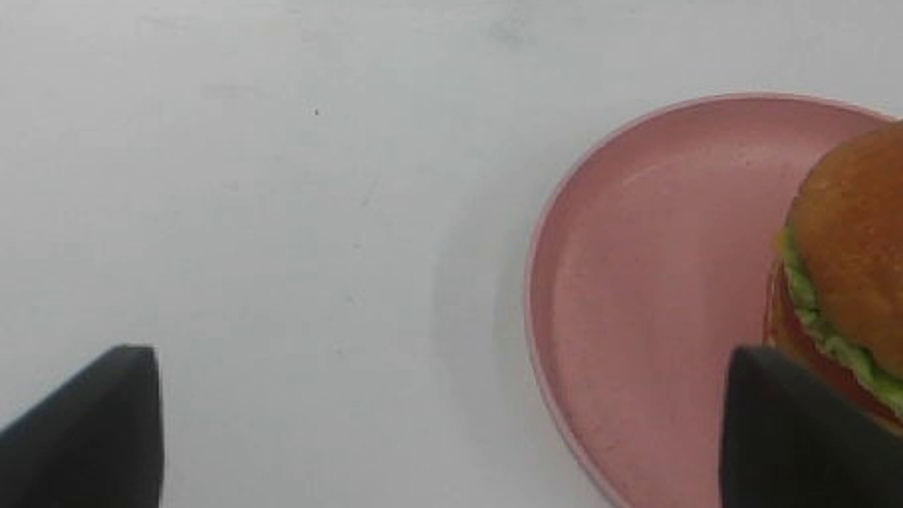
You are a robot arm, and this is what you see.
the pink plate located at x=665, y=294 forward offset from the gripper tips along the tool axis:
242 mm
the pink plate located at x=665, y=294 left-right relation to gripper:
Right
